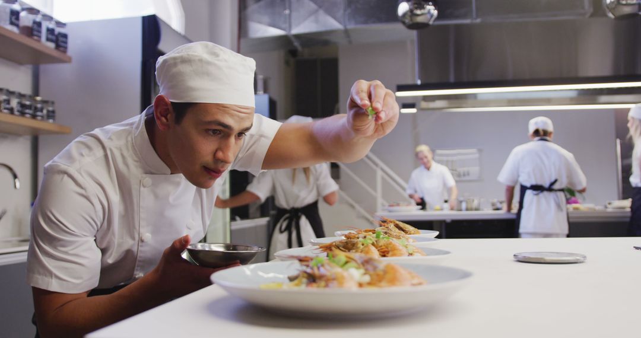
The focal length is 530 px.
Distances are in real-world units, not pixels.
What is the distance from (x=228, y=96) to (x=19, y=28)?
7.30ft

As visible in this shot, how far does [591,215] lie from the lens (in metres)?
4.83

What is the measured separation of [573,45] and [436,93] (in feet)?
4.01

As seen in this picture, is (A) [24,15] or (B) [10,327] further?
(A) [24,15]

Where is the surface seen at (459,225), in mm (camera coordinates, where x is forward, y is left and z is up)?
(4883, -1279, -517)

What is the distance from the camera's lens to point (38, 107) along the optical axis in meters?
3.04

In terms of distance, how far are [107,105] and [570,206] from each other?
14.3ft

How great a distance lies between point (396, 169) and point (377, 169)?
1.13 metres

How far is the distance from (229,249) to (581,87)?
3.89 meters

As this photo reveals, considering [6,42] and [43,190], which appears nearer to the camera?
[43,190]

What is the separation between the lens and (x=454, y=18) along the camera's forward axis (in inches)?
212

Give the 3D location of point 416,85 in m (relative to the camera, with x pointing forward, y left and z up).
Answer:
(4.34, -0.79, 0.68)

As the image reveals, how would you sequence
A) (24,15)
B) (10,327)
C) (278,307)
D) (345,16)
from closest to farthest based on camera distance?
(278,307) → (10,327) → (24,15) → (345,16)

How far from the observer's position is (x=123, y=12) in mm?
4223

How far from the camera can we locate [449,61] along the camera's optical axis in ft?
15.0

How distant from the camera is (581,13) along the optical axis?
4.85 meters

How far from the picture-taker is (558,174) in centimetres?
469

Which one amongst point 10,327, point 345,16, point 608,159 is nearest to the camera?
point 10,327

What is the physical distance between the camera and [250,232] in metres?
4.96

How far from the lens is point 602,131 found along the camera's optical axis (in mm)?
9133

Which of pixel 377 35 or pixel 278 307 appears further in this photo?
pixel 377 35

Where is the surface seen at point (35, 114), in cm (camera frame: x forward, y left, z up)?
(301, 162, 31)

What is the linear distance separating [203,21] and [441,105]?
8.25ft
